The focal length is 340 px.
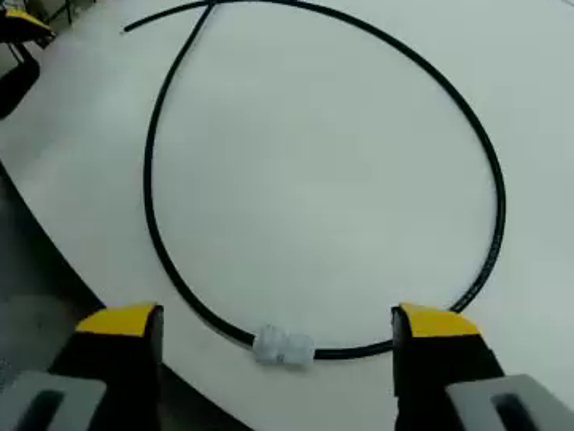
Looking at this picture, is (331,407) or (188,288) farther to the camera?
(188,288)

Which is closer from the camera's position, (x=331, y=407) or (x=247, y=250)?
(x=331, y=407)

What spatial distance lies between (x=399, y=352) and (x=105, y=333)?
0.086m

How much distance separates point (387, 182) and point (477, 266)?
0.268ft

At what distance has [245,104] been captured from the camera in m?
0.256

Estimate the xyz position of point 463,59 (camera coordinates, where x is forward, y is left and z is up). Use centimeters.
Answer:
(24.3, -15.8, 13.2)

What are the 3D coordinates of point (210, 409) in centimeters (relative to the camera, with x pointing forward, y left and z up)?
(17.4, 4.4, -11.8)

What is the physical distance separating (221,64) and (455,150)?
214 mm

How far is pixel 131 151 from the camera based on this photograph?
0.257 meters

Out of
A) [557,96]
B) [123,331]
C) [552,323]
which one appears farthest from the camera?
[557,96]

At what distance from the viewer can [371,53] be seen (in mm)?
259

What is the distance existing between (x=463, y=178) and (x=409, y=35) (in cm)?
15.2

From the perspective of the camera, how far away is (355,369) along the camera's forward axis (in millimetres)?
172

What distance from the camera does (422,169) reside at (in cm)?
21.2

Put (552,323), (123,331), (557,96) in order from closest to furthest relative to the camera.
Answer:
(123,331), (552,323), (557,96)

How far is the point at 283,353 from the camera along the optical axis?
7.14 inches

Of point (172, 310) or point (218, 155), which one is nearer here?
point (172, 310)

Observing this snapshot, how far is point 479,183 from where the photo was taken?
0.659ft

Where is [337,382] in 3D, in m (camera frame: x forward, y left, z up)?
(0.171, -0.028, -0.095)

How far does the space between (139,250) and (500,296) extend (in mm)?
239

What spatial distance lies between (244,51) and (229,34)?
0.121ft

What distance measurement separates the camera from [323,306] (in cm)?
19.0

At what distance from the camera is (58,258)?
0.245 metres
